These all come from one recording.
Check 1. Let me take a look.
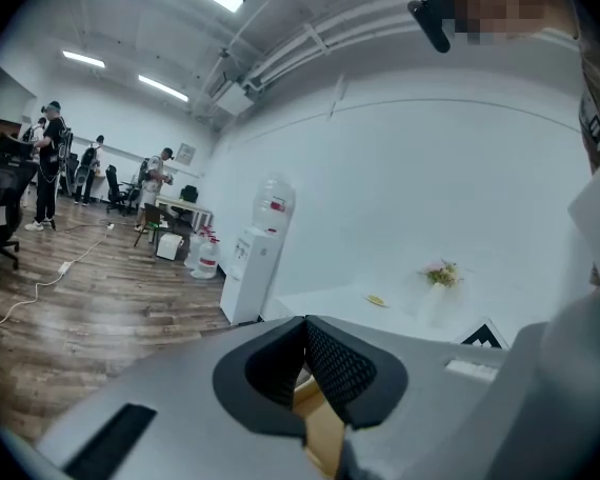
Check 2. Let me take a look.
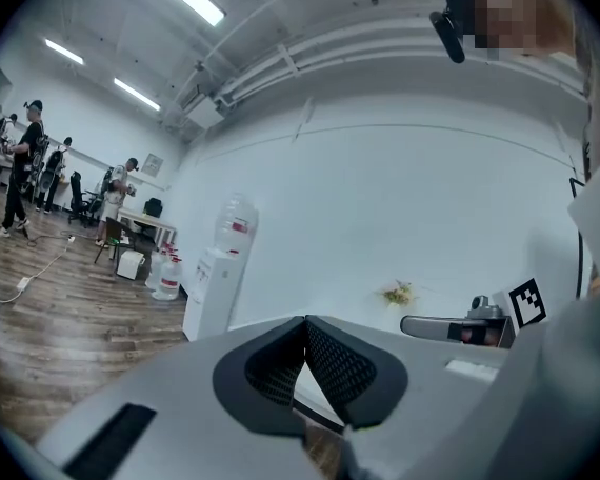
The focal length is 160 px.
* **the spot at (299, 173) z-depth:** 128 cm
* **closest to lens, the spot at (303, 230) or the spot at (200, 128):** the spot at (303, 230)
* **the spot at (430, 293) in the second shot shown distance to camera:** 66 cm
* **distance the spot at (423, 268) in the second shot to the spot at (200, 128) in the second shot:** 497 cm
